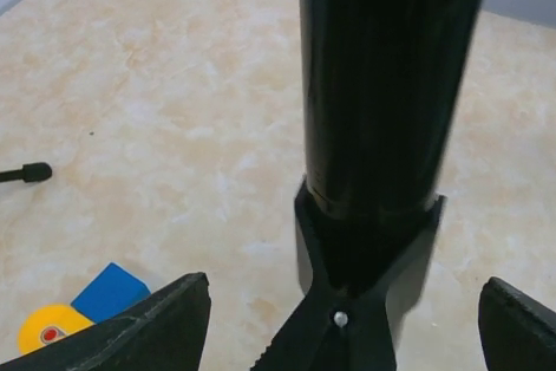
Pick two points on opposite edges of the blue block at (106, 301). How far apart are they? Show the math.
Real span ≈ 3.7 cm
Endpoints: (90, 319), (132, 276)
Span in the image = √((132 − 90)² + (319 − 276)²) = 60 px
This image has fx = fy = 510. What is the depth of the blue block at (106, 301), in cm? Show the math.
Distance from the camera = focal length × real span / span in the image = 510 × 3.7 / 60 = 31.4 cm
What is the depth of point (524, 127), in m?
0.477
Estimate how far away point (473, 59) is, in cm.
53.2
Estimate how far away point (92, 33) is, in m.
0.538
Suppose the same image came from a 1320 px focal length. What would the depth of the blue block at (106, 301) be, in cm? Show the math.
Distance from the camera = focal length × real span / span in the image = 1320 × 3.7 / 60 = 81.4 cm
